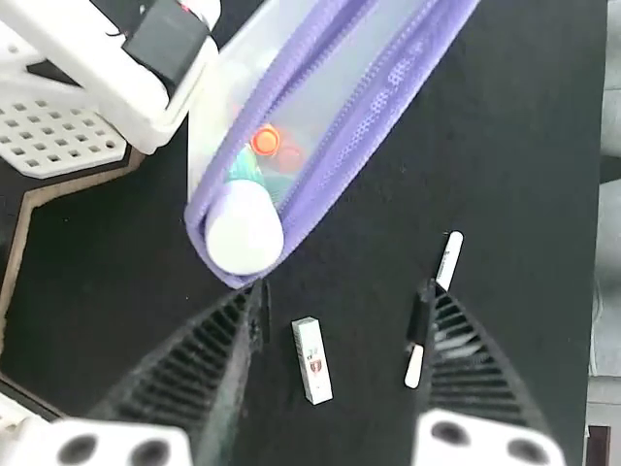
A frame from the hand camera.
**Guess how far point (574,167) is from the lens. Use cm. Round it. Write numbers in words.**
Forty-nine centimetres

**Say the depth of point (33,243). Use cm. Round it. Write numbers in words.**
Twenty-five centimetres

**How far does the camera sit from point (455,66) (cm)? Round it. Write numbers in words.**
Forty-one centimetres

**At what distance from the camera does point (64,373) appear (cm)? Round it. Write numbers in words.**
Twenty-six centimetres

